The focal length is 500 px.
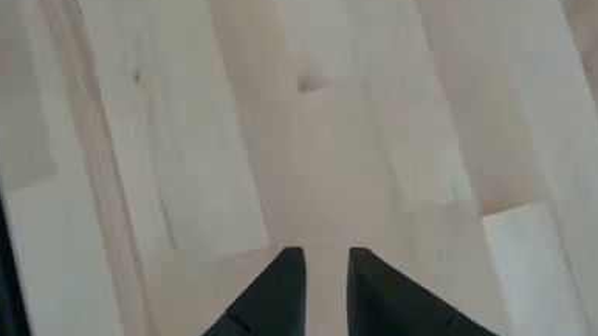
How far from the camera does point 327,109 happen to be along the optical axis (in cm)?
35.2

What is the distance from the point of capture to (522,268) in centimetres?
33.3

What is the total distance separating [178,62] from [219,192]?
9.9 centimetres

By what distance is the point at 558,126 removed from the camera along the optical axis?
339mm

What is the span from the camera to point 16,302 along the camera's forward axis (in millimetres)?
358

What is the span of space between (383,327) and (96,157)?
0.323m

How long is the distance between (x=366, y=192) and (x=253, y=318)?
28.2 centimetres

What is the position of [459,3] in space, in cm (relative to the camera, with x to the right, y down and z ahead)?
(11.0, -11.3, 35.1)

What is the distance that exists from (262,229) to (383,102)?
121 millimetres

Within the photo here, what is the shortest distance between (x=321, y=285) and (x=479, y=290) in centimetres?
10.5

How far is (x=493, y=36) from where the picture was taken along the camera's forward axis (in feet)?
1.140

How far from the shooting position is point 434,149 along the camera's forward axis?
1.129ft

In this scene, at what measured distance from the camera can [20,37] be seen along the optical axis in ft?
1.227

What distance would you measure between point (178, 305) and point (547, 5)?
328mm

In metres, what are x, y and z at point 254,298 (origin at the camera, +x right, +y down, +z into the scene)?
(-0.007, 0.020, 0.077)

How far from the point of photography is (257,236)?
1.142 ft

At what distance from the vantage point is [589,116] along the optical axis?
0.338 metres

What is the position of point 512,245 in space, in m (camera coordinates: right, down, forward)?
(0.141, 0.052, 0.335)
